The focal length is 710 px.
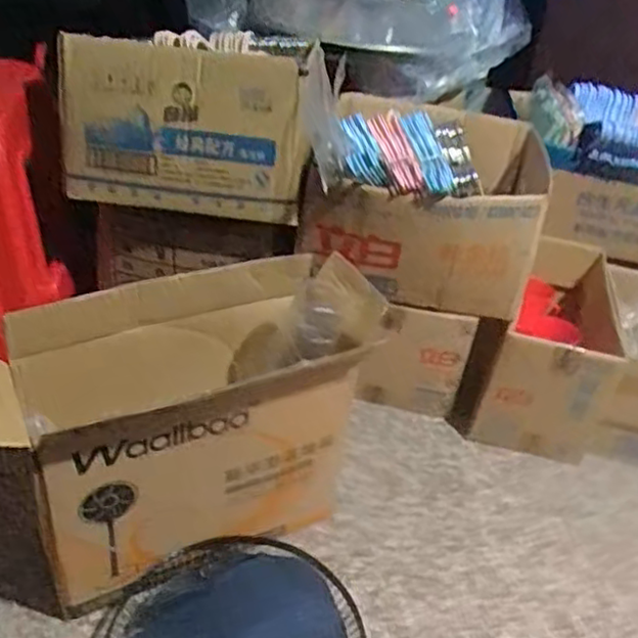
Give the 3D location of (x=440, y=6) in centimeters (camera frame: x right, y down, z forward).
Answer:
(21.3, -54.8, 125.1)

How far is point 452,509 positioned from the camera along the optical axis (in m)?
1.180

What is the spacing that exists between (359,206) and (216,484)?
465 mm

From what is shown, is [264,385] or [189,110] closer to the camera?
[264,385]

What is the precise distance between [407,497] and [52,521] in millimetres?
581

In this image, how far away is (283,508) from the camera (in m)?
1.031

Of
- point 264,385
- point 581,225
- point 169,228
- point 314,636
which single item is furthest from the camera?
point 581,225

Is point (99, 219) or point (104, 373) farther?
point (99, 219)

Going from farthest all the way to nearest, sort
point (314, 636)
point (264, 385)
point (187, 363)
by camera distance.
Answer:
point (187, 363) → point (264, 385) → point (314, 636)

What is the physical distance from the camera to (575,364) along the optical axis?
1.174 meters

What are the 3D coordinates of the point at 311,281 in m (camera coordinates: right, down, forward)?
(-0.011, -0.052, 0.992)

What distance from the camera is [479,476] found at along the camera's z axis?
1.242m

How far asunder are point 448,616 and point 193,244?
69.7 centimetres

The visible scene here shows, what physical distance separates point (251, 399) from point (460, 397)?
0.529 metres

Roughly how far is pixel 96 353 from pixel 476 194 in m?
0.583

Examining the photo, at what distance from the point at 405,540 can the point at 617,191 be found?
75.9 cm

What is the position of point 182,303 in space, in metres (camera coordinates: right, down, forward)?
(-0.180, -0.021, 0.944)

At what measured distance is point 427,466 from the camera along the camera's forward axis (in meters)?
1.243

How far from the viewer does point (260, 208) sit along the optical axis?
3.642 feet

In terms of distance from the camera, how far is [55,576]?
0.896 metres

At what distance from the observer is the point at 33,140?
42.51 inches

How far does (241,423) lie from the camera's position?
899mm

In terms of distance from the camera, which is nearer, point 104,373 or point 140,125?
point 104,373
